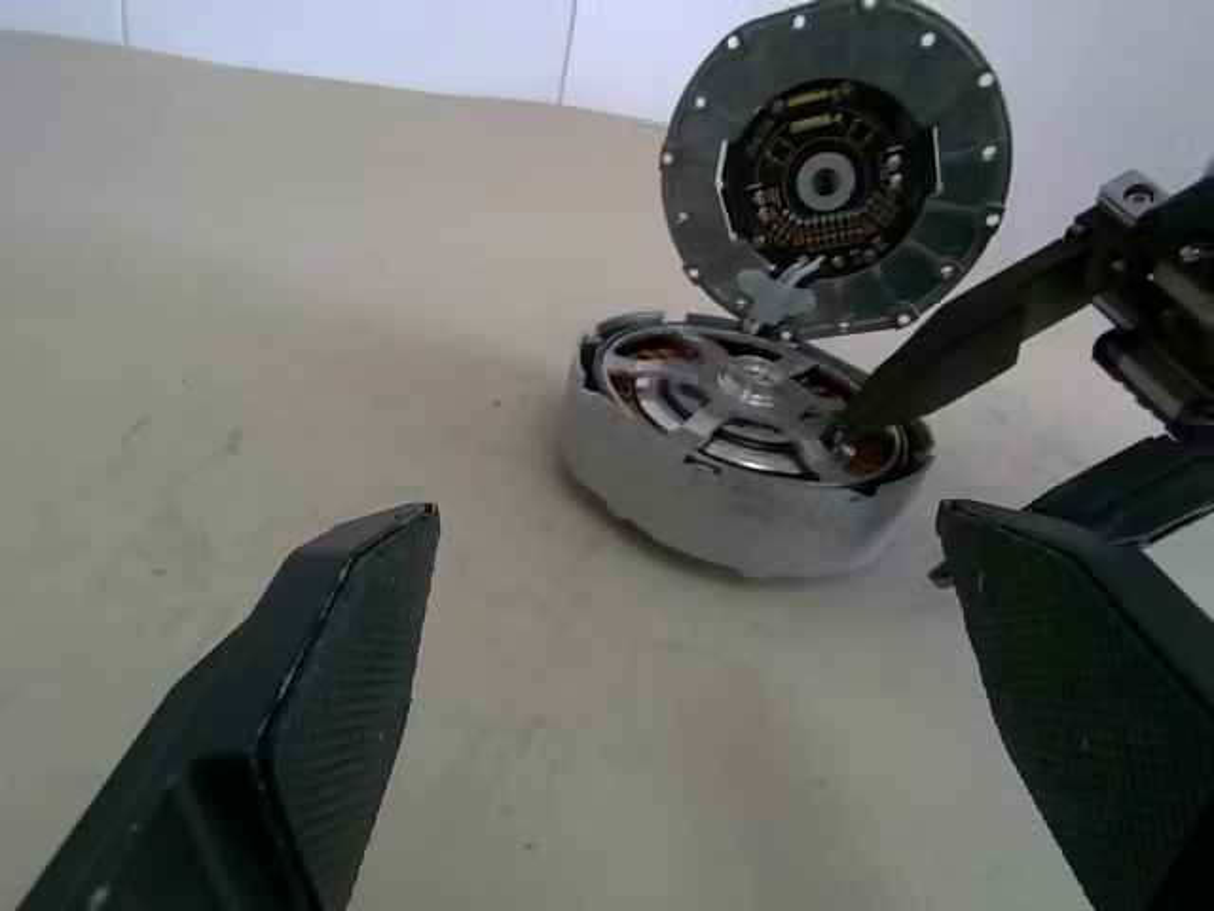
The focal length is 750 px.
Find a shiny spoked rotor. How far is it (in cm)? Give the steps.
Position in the image: (744, 399)
Opposite edges: (598, 370), (901, 434)
Apparent size = sqrt((901 - 598)**2 + (434 - 370)**2) = 310 px
Real size ~ 8.1 cm
Depth = focal length * real size / apparent size = 750 * 8.1 / 310 = 19.6 cm
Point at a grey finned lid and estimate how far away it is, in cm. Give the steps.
Position in the image: (869, 42)
Opposite edges: (662, 169), (1010, 169)
Apparent size = 1010 - 662 = 348 px
Real size ~ 8.1 cm
Depth = focal length * real size / apparent size = 750 * 8.1 / 348 = 17.5 cm
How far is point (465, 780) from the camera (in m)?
0.127
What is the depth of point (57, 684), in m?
0.126
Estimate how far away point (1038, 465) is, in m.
0.274
